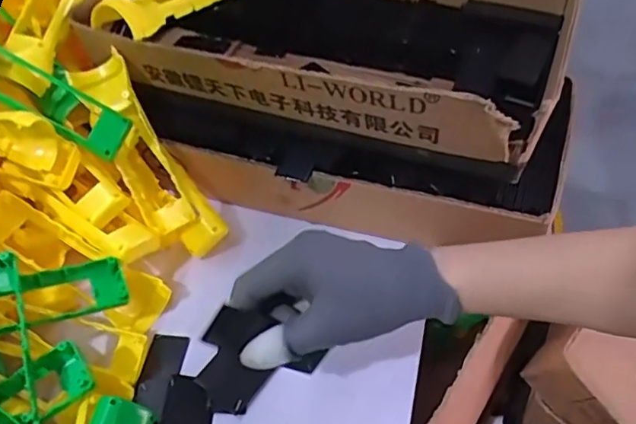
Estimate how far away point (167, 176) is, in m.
0.469
